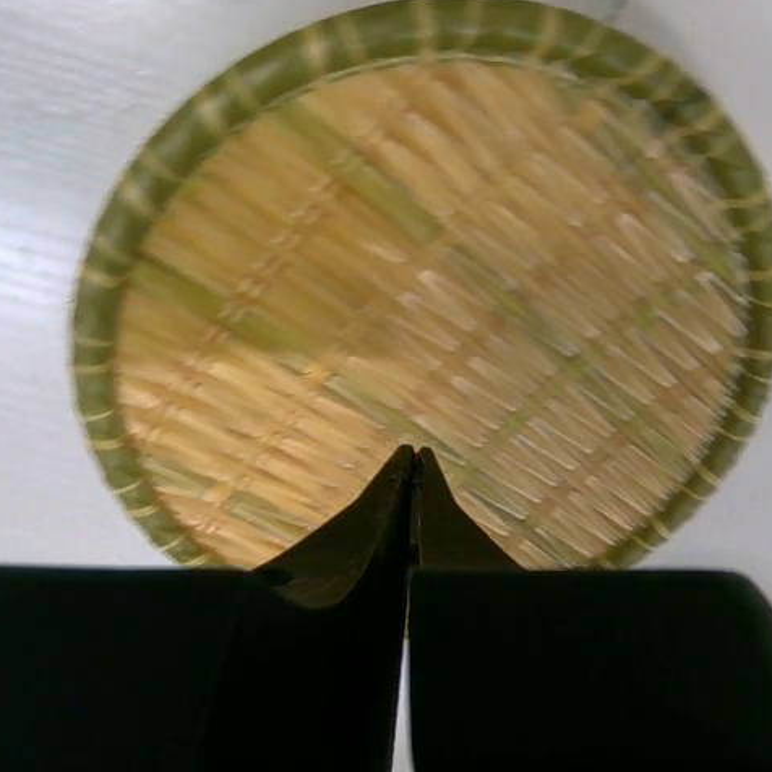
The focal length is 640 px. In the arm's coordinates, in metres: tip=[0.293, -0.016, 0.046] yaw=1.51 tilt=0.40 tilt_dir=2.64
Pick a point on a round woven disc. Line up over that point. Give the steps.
Round woven disc: at (463, 227)
Where the gripper would land: (402, 409)
Offset right in the image ≈ 0.016 m
Offset up in the image ≈ 0.048 m
Image right, in the arm's axes = (cos(yaw), sin(yaw)) = (cos(1.51), sin(1.51)) = (0.061, 0.998)
Image up, in the arm's axes = (-sin(yaw), cos(yaw)) = (-0.998, 0.061)
Move = offset right * image right + offset up * image up = 0.016 * (0.061, 0.998) + 0.048 * (-0.998, 0.061) = (-0.047, 0.019) m
Goal = tip + move = (0.293, -0.016) + (-0.047, 0.019) = (0.246, 0.003) m
Distance to move = sqrt((-0.047)^2 + 0.019^2) = 0.051 m
Lined up before moving (within 0.02 m)? 0.051 >= 0.02, so no
